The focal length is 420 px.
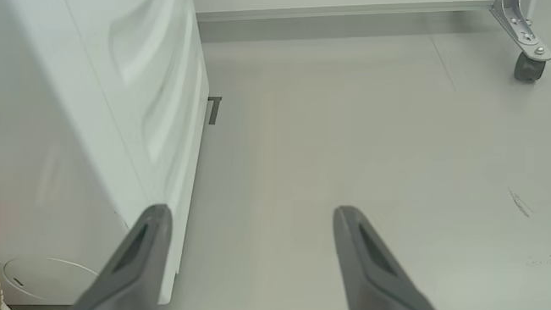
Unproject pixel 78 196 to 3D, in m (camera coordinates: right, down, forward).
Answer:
(-0.167, 0.033, 0.329)

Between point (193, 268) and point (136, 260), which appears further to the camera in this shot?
point (193, 268)

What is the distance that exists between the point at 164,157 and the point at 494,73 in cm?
67.2

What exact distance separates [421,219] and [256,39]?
58.4 centimetres

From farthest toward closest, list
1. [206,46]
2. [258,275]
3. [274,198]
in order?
[206,46] > [274,198] > [258,275]

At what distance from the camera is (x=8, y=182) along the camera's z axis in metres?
0.313

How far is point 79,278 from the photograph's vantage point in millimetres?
419

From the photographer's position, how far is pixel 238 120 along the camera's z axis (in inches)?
30.56

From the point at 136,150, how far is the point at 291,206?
290 mm

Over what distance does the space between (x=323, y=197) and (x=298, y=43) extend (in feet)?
1.475

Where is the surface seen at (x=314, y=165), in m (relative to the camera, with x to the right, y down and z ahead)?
(0.057, 0.016, 0.684)

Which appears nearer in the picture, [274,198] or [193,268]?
[193,268]

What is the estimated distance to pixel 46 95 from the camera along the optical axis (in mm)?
260

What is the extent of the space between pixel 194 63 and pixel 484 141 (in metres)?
0.493

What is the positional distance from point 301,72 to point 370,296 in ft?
2.691

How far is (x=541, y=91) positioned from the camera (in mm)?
799

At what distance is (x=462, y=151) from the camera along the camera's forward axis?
69.7 centimetres

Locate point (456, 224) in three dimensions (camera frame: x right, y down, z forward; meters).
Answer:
(0.245, 0.095, 0.591)

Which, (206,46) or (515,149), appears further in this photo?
(206,46)

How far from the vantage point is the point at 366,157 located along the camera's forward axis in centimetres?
69.5

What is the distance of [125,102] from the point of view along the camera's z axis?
0.374 metres

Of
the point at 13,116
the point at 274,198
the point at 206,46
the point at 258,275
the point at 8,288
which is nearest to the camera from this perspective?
the point at 13,116

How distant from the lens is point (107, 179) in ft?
1.064
